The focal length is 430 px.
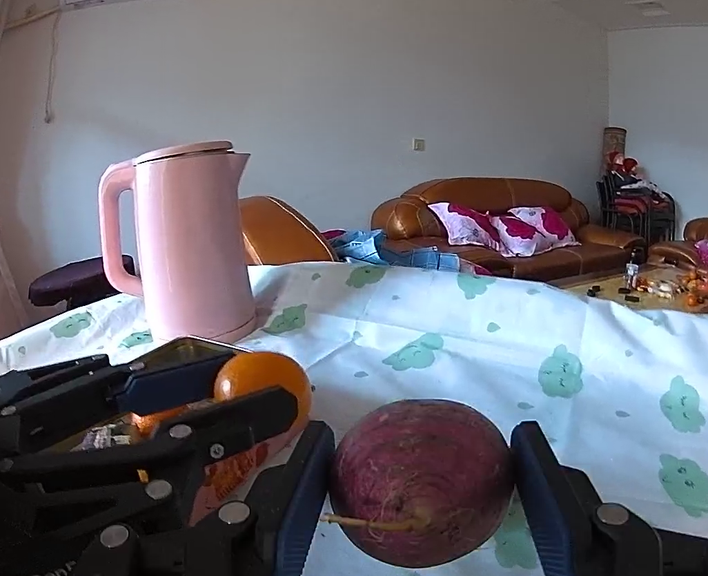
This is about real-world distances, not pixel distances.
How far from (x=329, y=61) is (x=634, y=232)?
9.964ft

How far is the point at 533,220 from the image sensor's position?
282.6cm

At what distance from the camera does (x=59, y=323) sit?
0.490 m

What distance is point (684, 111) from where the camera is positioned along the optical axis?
299.0cm

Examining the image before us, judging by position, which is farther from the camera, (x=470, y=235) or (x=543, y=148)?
(x=543, y=148)

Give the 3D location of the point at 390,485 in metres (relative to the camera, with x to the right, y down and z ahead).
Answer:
(0.007, 0.045, 0.090)

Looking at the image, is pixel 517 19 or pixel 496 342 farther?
pixel 517 19

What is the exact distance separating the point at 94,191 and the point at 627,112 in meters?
4.858

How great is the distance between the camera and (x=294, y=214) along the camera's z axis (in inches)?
62.01

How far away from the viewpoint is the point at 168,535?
2.87 inches

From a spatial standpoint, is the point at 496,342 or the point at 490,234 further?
the point at 490,234

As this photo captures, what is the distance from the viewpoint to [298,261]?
4.592ft

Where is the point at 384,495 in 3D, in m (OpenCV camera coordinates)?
(0.006, 0.048, 0.089)

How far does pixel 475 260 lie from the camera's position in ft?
7.136

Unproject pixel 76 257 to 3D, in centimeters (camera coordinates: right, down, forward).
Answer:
(-166.6, -21.2, 213.3)

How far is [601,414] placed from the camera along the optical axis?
0.953 ft

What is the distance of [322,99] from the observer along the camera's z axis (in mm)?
2612

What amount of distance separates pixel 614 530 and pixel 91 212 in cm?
267.4

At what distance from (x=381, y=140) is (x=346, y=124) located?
0.931 feet

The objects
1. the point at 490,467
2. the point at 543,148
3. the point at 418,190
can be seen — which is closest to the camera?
the point at 490,467

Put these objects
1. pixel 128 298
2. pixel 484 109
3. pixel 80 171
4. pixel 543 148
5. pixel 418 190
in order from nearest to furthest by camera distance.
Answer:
1. pixel 128 298
2. pixel 80 171
3. pixel 418 190
4. pixel 484 109
5. pixel 543 148

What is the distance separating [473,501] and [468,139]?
3.405 m

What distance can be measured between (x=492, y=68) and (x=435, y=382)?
3518mm
